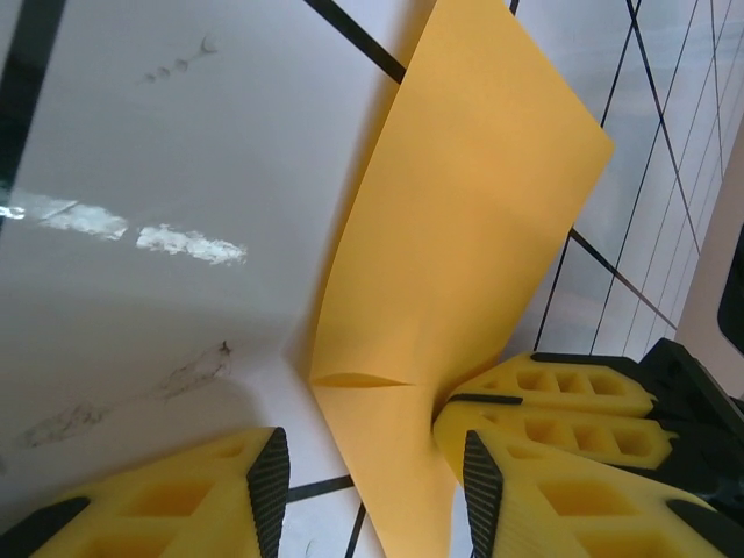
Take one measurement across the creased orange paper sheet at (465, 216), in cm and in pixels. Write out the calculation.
Actual span: about 13.3 cm
Edge pixels: (355, 486), (535, 46)
Apparent span = sqrt((535 - 355)^2 + (486 - 46)^2) = 475 px
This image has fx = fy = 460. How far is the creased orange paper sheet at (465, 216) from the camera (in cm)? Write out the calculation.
Distance from the camera = focal length * actual span / apparent span = 460 * 13.3 / 475 = 12.9 cm
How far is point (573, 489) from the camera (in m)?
0.072
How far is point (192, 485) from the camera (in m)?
0.072
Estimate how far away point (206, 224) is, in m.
0.077
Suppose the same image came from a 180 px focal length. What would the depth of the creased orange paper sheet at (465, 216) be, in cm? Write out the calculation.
Distance from the camera = focal length * actual span / apparent span = 180 * 13.3 / 475 = 5.0 cm
